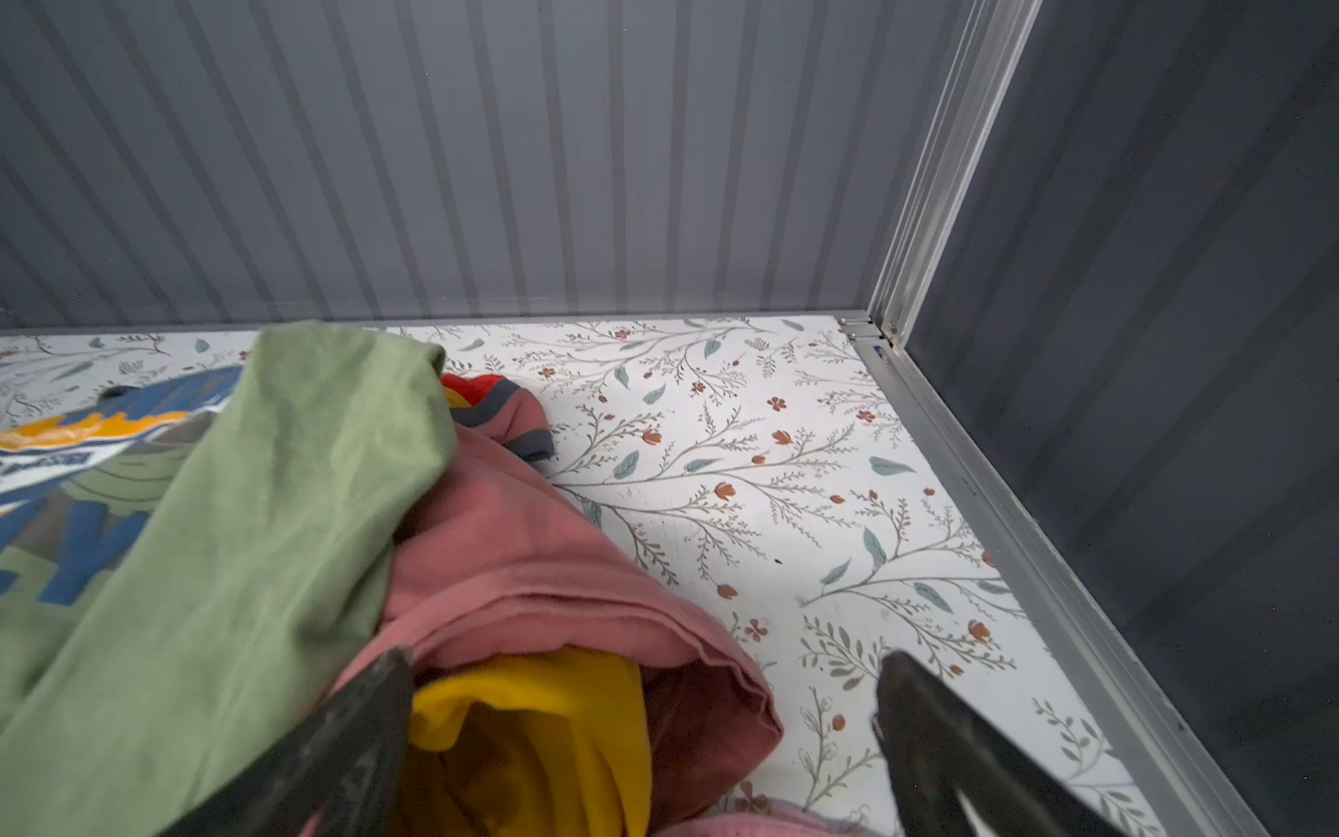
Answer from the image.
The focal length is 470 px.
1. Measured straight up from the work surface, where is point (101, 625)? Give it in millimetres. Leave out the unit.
149
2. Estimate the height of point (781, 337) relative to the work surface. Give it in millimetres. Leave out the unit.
0
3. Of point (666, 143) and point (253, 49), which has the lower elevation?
point (666, 143)
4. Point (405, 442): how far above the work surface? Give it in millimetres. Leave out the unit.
152
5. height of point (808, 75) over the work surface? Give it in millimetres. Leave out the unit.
204
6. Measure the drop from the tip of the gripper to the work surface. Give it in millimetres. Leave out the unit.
170
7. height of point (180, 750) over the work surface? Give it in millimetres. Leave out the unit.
150
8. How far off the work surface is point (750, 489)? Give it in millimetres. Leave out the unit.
0
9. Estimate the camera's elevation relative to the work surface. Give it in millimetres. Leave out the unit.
270
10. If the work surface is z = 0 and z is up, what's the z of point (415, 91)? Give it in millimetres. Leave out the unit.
193
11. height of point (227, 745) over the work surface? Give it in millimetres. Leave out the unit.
156
